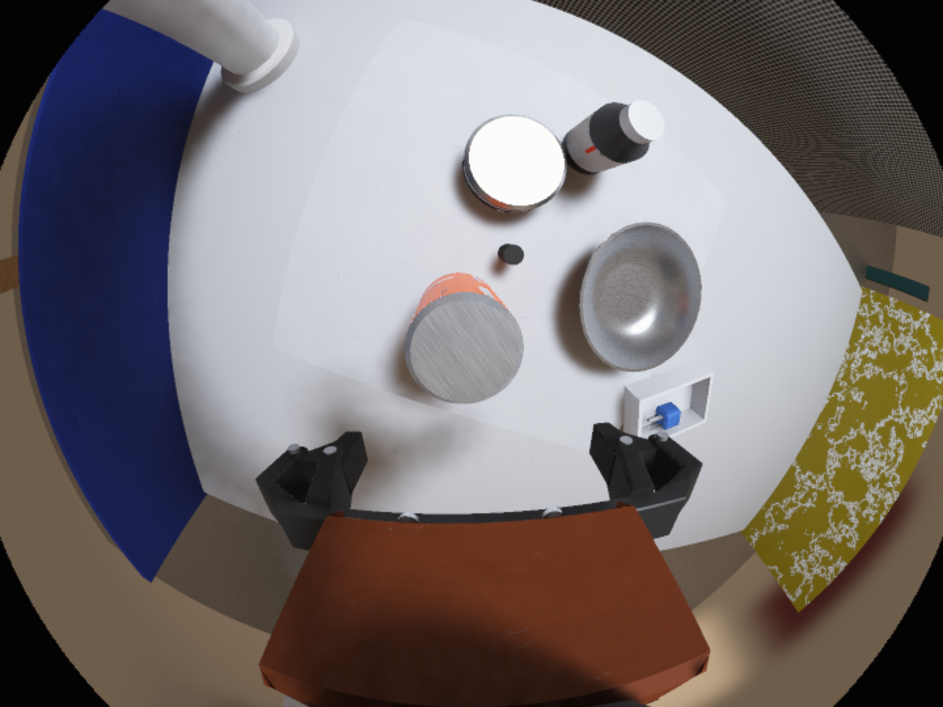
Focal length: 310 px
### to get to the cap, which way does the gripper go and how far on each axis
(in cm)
3.0 to the right, 7.2 up and 15.9 forward

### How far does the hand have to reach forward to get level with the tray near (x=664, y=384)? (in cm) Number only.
19.0

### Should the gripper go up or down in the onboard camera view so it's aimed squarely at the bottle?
up

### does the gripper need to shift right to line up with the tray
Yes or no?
yes

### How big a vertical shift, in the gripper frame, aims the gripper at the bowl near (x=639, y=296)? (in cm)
3.9 up

